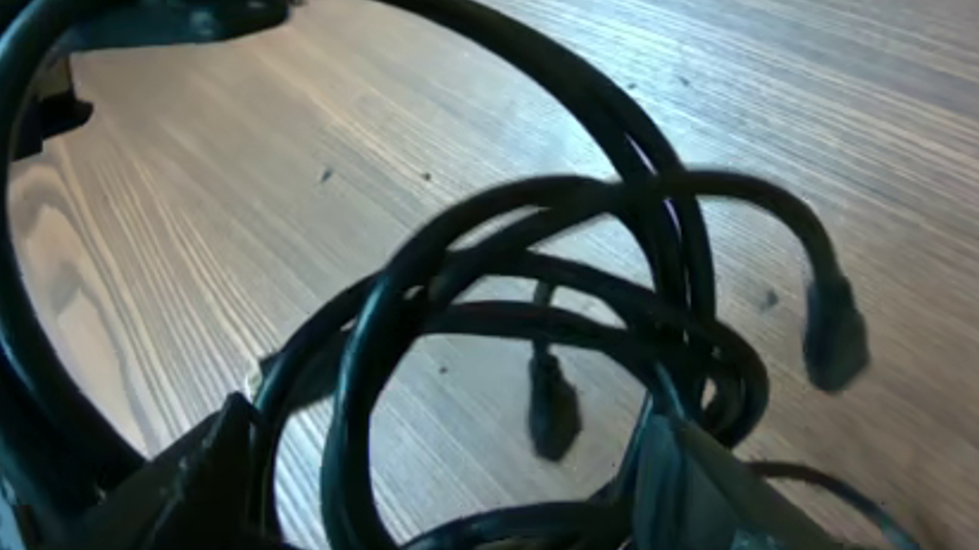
- What forward distance along the gripper's pointing direction separates the fingertips from the plug @ (553, 422)?
- 19.3cm ahead.
- The plug @ (553, 422) sideways from the fingers: how far?
- It's 4.3cm to the right.
